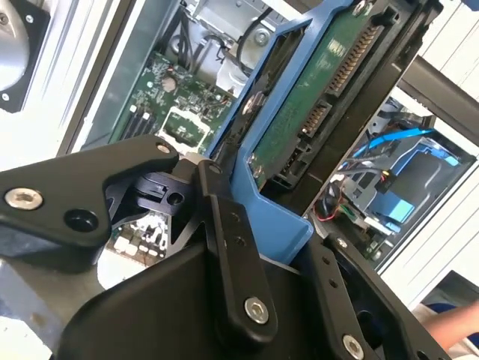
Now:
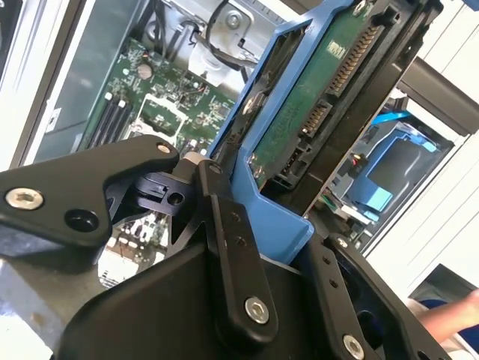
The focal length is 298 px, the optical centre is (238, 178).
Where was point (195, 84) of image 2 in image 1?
[218, 96]
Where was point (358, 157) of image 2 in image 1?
[387, 173]
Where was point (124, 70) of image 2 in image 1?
[148, 83]
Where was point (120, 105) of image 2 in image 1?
[145, 117]
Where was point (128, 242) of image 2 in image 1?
[148, 250]
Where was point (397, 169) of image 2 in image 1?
[418, 181]
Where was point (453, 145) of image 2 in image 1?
[476, 159]
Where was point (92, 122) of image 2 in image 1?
[116, 133]
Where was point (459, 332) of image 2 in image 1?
[469, 337]
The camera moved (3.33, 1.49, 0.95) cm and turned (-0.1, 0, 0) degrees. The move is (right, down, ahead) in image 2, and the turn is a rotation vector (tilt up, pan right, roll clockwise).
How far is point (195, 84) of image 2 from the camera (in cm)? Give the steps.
Same point in image 1: (218, 96)
Lens distortion: small
Corrected for the turn = (218, 96) rotated by (0.1, 0, 0) degrees = (218, 95)
Parallax in x = 218 - 195 = 23 px
Pixels from centre = 218 - 238 = -20 px
Depth = (focal length · move right - pixels from centre · move ahead) / parallax = (298 · 3.33 - (-20) · 0.95) / 23 = (992.34 - (-19)) / 23 = 1011.34 / 23 = 44.0 cm
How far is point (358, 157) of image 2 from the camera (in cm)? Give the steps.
Same point in image 1: (387, 173)
Lens distortion: small
Corrected for the turn = (387, 173) rotated by (0.1, 0, 0) degrees = (387, 172)
Parallax in x = 387 - 358 = 29 px
Pixels from centre = 387 - 238 = 149 px
Depth = (focal length · move right - pixels from centre · move ahead) / parallax = (298 · 3.33 - 149 · 0.95) / 29 = (992.34 - 141.55) / 29 = 850.79 / 29 = 29.3 cm
